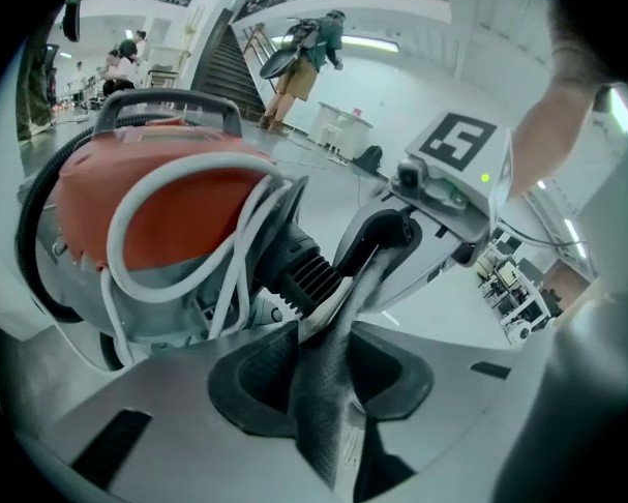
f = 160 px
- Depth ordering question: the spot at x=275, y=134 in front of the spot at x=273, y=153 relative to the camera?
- No.
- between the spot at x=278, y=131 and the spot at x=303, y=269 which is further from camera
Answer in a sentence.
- Of the two, the spot at x=278, y=131 and the spot at x=303, y=269, the farther is the spot at x=278, y=131.
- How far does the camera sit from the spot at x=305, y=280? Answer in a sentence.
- The range from the camera to the spot at x=305, y=280 is 11.5 cm.
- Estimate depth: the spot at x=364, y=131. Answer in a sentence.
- The spot at x=364, y=131 sits 221.6 cm from the camera.
